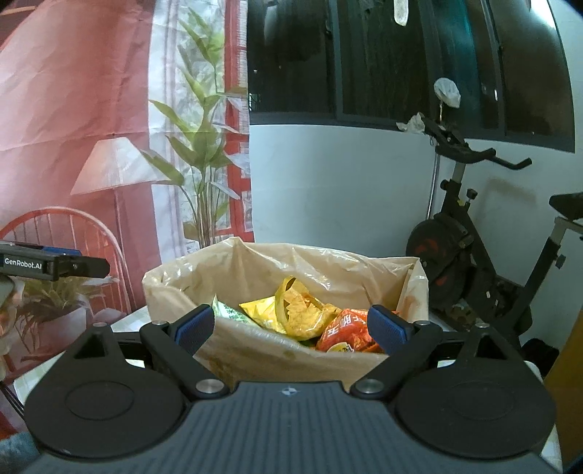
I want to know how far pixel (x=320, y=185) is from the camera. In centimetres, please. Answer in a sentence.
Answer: I'd estimate 129.8 cm.
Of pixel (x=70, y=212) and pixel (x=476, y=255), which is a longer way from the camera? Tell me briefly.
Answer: Pixel (x=476, y=255), by depth.
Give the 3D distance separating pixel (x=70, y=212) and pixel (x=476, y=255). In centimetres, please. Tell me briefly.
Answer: Just about 142.3 cm.
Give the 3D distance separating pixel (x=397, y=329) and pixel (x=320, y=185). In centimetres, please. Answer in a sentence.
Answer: My estimate is 124.7 cm.
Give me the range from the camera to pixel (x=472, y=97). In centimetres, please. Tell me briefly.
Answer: Roughly 124.1 cm from the viewpoint.
